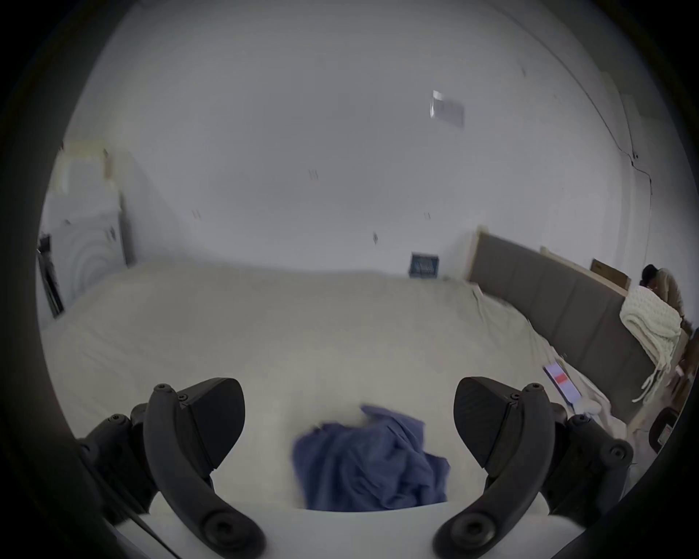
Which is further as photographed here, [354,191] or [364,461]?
[354,191]

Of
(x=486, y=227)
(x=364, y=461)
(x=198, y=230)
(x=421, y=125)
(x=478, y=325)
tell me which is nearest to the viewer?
(x=364, y=461)

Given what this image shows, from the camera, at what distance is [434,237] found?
1.09 m

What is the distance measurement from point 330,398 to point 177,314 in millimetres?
543

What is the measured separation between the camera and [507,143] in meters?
0.88

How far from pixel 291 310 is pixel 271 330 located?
0.394 feet

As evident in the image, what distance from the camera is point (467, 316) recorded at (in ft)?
2.29

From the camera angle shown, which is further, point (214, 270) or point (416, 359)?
point (214, 270)

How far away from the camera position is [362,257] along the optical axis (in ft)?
3.57

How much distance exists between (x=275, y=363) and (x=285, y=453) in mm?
213

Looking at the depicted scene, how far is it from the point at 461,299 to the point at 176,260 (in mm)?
1565

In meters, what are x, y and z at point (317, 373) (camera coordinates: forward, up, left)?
(0.417, -0.204, 0.072)

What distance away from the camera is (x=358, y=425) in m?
0.31

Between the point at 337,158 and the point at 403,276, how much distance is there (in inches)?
28.46

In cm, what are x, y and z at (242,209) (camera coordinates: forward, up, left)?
(92.0, 36.2, 54.6)

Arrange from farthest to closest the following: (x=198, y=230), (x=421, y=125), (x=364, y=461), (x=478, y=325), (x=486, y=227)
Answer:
(x=486, y=227) → (x=198, y=230) → (x=421, y=125) → (x=478, y=325) → (x=364, y=461)

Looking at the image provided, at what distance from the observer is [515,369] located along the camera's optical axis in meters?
0.43

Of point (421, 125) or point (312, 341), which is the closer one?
point (312, 341)

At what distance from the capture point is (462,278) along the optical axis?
1.18m

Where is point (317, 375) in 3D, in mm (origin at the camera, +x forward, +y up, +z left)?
(415, -206, 71)

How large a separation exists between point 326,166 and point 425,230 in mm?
623

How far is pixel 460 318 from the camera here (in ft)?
2.25

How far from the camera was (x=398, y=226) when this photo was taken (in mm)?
1045
